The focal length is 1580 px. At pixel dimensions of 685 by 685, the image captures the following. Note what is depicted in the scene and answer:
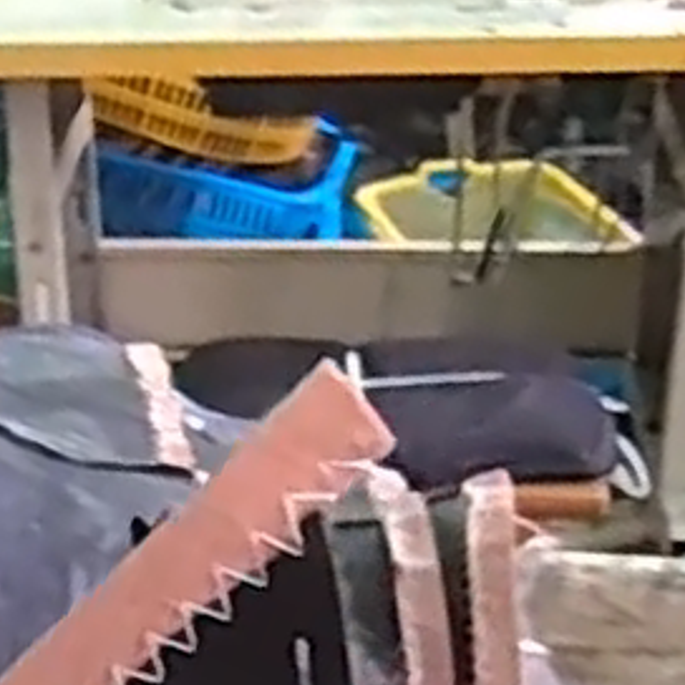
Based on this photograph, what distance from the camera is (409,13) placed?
161.0 centimetres

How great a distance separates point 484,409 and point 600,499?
0.396 feet

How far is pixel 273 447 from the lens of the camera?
0.696 ft

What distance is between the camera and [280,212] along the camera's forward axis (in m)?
2.30

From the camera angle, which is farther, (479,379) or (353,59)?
(353,59)

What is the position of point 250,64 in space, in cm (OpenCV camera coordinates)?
(-9.6, -29.1, 164.4)

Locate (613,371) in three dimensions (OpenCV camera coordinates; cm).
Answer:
(33.8, 3.5, 204.0)

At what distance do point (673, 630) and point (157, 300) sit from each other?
1467mm

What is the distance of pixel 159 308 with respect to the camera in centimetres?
208.8

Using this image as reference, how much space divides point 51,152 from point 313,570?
1.64 m

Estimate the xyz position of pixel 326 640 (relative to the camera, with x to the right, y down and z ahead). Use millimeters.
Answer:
(-2, 40, 214)

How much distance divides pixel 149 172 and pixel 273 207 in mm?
188

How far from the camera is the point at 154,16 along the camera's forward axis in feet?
5.35

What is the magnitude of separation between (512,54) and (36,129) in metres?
0.56

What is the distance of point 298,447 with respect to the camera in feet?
0.70

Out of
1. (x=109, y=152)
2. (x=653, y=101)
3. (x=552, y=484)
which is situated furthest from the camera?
(x=109, y=152)

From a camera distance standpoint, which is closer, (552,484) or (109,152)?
(552,484)

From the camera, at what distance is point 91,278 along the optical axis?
6.746ft

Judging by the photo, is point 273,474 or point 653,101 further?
point 653,101

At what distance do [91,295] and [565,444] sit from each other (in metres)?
0.88

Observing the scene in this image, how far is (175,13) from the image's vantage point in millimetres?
1630

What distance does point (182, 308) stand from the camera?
6.869 feet

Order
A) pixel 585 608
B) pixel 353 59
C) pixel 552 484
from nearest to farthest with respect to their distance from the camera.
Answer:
pixel 585 608, pixel 552 484, pixel 353 59
